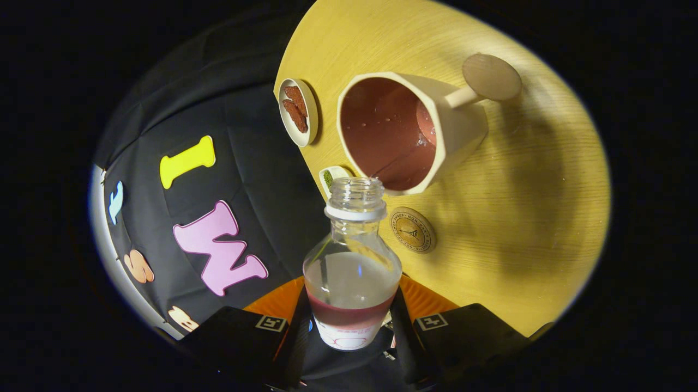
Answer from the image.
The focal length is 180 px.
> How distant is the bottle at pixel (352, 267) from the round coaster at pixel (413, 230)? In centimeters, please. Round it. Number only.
21
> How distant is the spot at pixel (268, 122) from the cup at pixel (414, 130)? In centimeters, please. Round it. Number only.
69
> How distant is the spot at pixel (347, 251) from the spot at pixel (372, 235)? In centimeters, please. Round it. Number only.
2
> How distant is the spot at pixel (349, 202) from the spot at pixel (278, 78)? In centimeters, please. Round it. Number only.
57
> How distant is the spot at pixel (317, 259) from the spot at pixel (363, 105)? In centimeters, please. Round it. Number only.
13
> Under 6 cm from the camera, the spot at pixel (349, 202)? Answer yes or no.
No.
